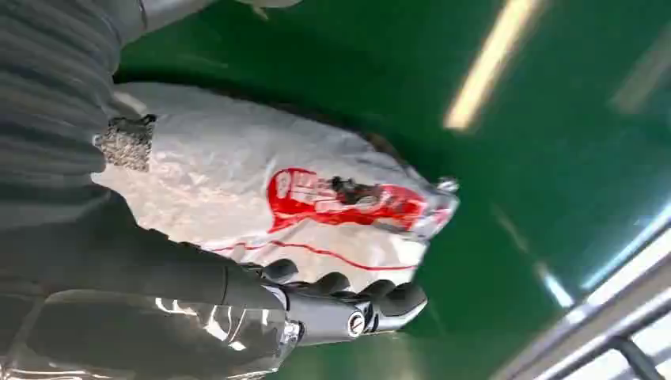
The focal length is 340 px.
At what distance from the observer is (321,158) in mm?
186

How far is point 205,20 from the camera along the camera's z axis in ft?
0.567

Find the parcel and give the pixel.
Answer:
[301,182]

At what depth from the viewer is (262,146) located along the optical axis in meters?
0.179

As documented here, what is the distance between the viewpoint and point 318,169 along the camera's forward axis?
0.185m
